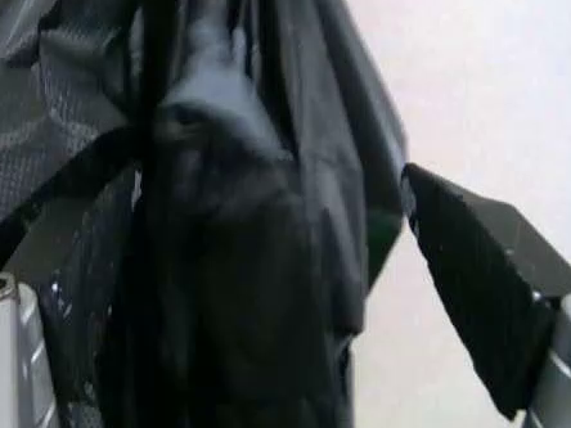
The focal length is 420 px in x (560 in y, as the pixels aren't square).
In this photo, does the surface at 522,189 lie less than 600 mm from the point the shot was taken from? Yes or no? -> Yes.
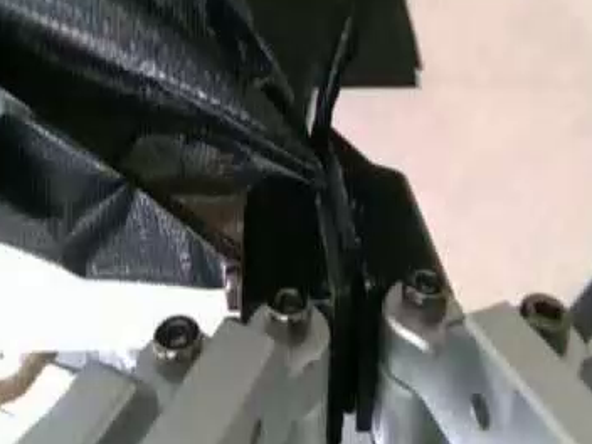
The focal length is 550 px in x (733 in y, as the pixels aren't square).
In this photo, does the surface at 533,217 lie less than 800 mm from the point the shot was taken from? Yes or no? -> Yes.
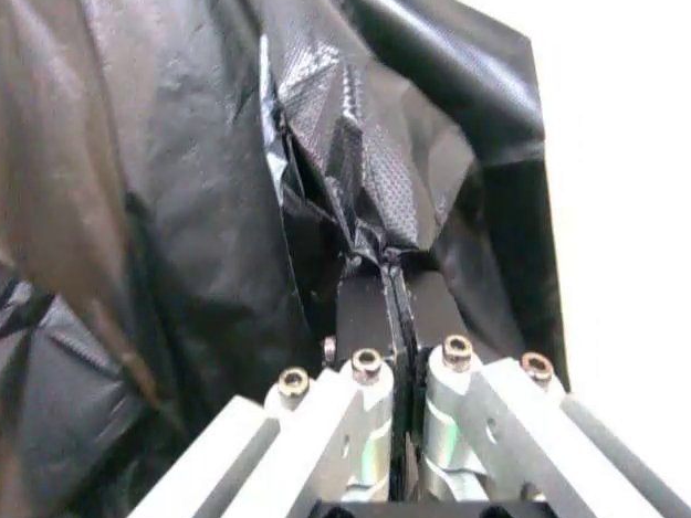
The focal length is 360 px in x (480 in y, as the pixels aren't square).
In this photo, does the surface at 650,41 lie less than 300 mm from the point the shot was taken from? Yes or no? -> Yes.
